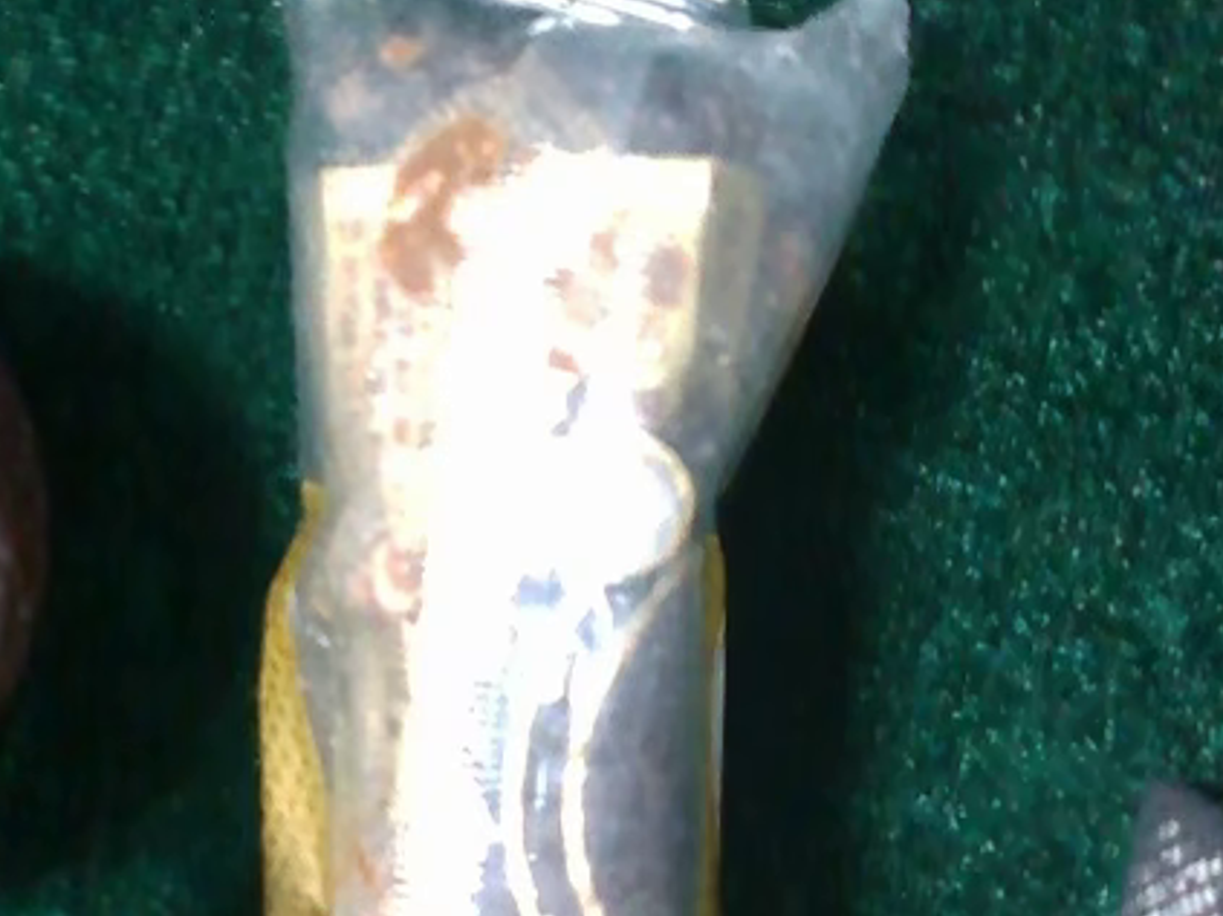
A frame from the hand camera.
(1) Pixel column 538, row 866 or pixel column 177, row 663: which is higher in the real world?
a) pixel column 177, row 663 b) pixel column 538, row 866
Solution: b) pixel column 538, row 866
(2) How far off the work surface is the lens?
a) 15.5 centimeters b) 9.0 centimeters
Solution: a) 15.5 centimeters
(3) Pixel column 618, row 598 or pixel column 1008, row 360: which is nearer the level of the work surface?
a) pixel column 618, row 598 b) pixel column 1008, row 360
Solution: b) pixel column 1008, row 360
